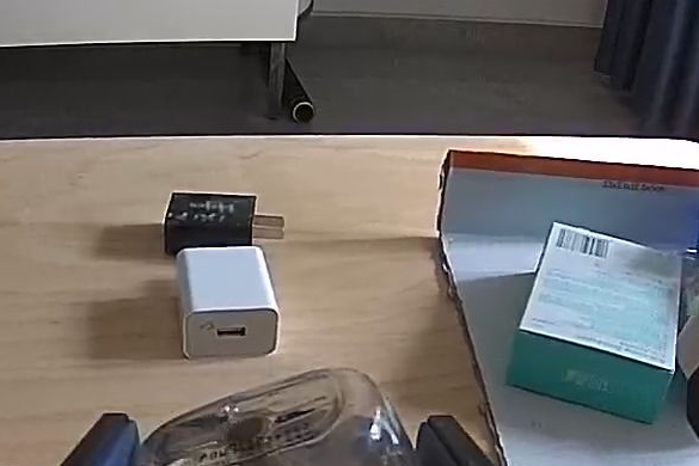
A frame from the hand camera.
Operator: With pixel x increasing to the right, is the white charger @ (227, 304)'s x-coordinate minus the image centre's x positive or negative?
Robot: Negative
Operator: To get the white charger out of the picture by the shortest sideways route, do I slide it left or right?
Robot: Left
